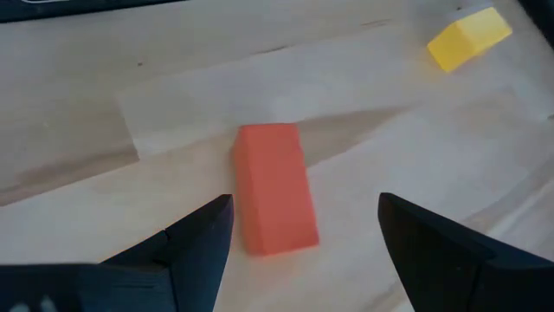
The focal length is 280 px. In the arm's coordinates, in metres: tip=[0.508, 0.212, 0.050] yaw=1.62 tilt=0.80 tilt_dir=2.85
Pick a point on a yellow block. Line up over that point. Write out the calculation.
Yellow block: pixel (467, 37)
Where the gripper would land: (288, 214)
Error right in the image ≈ 0.151 m
Error up in the image ≈ 0.148 m
Image right, in the arm's axes = (cos(yaw), sin(yaw)) = (cos(1.62), sin(1.62)) = (-0.049, 0.999)
Image up, in the arm's axes = (-sin(yaw), cos(yaw)) = (-0.999, -0.049)
Move = error right × image right + error up × image up = 0.151 × (-0.049, 0.999) + 0.148 × (-0.999, -0.049) = (-0.155, 0.144) m
New position = tip + move = (0.508, 0.212) + (-0.155, 0.144) = (0.353, 0.356) m
Length of the move = √((-0.155)² + 0.144²) = 0.212 m
Lined up before moving (within 0.02 m)? 0.212 ≥ 0.02, so no
